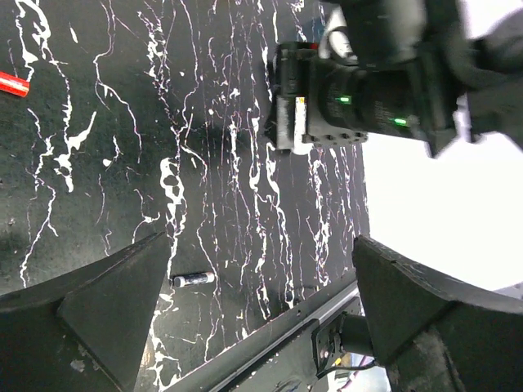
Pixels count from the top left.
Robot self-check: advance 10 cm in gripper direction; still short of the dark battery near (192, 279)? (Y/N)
N
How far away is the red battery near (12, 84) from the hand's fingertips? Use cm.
My estimate: 18.1 cm.
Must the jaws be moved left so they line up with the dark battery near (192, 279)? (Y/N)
Y
